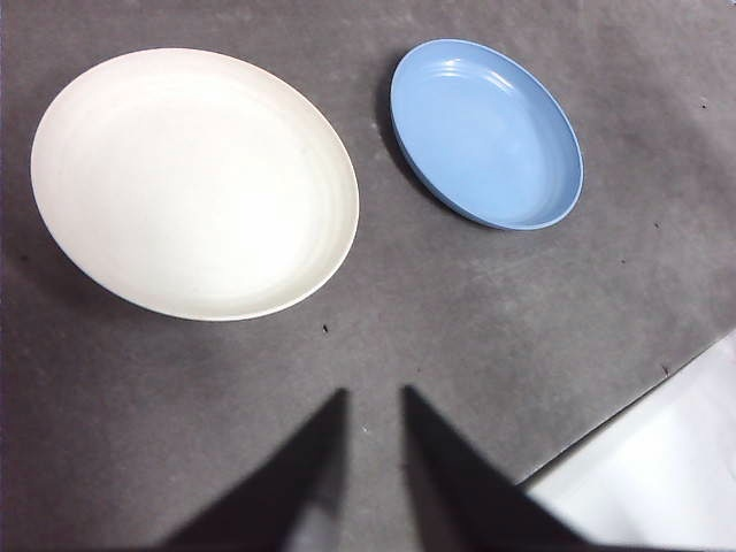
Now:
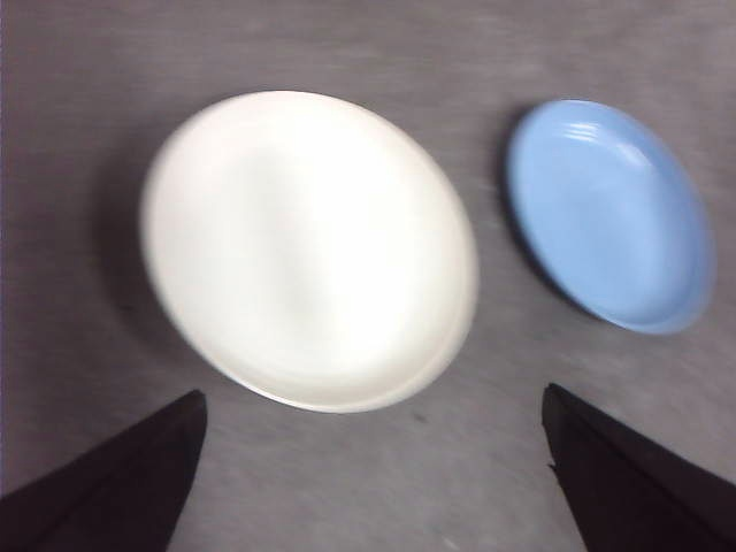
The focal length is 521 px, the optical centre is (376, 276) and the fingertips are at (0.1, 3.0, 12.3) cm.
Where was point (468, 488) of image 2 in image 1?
[377, 382]
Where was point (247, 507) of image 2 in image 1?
[163, 421]
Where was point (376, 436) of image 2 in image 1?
[285, 347]
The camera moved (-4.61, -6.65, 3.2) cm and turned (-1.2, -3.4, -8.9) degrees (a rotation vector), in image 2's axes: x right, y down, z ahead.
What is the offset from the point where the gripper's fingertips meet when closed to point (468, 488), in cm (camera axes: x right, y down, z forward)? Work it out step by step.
In image 1: (377, 382)
Lens distortion: small
Corrected for the turn = (377, 382) rotated by (1.2, 3.4, 8.9) degrees = (392, 372)
Shift in y = 372 − 488 = -116 px
Pixels from centre = 372 − 276 = 96 px
Depth = (focal length × move down − pixels from centre × move ahead) / shift = (521 × (-6.65) − 96 × 3.2) / (-116) = (-3464.65 − 307.2) / (-116) = -3771.85 / (-116) = 32.5 cm
Right of the camera = (x − centre x) × depth / focal length = (468 − 376) × 32.5 / 521 = 5.7 cm
Down from the camera = (y − centre y) × depth / focal length = (488 − 276) × 32.5 / 521 = 13.2 cm
From the fingertips = (right, down, depth) − fingertips = (5.7, 13.2, 32.5) − (0.1, 3.0, 12.3) = (5.6, 10.2, 20.2) cm
Between the fingers? no
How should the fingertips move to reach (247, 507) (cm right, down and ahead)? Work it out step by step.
In image 1: (163, 421)
Lens distortion: small
Corrected for the turn = (163, 421) rotated by (1.2, 3.4, 8.9) degrees = (181, 375)
Shift in y = 375 − 507 = -132 px
Pixels from centre = 375 − 276 = 99 px
Depth = (focal length × move down − pixels from centre × move ahead) / shift = (521 × (-6.65) − 99 × 3.2) / (-132) = (-3464.65 − 316.8) / (-132) = -3781.45 / (-132) = 28.6 cm
Right of the camera = (x − centre x) × depth / focal length = (247 − 376) × 28.6 / 521 = -7.1 cm
Down from the camera = (y − centre y) × depth / focal length = (507 − 276) × 28.6 / 521 = 12.7 cm
From the fingertips = (right, down, depth) − fingertips = (-7.1, 12.7, 28.6) − (0.1, 3.0, 12.3) = (-7.2, 9.7, 16.3) cm
Between the fingers? no
